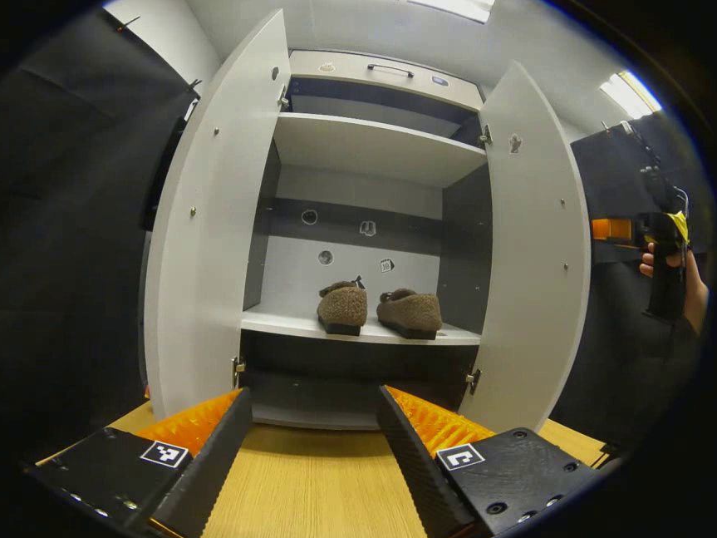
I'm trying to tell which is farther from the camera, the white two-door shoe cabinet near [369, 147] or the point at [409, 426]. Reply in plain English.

Seen from the camera, of the white two-door shoe cabinet near [369, 147] and the point at [409, 426] the further one is the white two-door shoe cabinet near [369, 147].

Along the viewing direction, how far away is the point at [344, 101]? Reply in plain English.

The camera is separated from the point at [344, 101] by 57.0 cm.

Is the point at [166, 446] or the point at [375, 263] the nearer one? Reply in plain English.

Of the point at [166, 446] and the point at [375, 263], the shallower in depth is the point at [166, 446].

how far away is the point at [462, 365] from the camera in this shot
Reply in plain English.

In camera coordinates, the point at [462, 365] has a depth of 50.4 cm.

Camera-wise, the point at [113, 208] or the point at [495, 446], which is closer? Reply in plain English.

The nearer to the camera, of the point at [113, 208] and the point at [495, 446], is the point at [495, 446].

